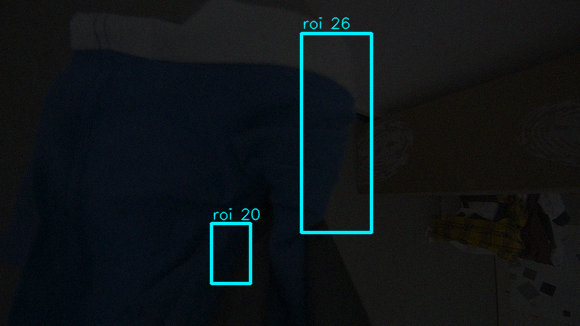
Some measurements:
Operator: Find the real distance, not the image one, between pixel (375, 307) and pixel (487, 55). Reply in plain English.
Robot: Going straight from pixel (375, 307) to pixel (487, 55) covers 74.6 cm.
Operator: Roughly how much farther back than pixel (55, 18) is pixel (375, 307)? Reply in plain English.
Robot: Pixel (375, 307) sits deeper in the scene than pixel (55, 18), by 56.3 cm.
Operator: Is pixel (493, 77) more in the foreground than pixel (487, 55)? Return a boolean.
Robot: false
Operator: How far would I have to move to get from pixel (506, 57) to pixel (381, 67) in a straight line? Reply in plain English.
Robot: Between pixel (506, 57) and pixel (381, 67), the distance is 26.6 cm.
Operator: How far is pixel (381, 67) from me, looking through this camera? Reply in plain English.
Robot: The depth of pixel (381, 67) is 53.5 cm.
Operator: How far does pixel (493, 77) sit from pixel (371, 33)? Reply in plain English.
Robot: Measured in 3D, the distance from pixel (371, 33) to pixel (493, 77) is 37.5 cm.
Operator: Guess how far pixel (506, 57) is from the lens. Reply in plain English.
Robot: Pixel (506, 57) appears at a camera distance of 46.9 cm.
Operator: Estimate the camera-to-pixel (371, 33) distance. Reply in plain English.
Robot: Seen from the camera, pixel (371, 33) lies at a depth of 43.1 cm.
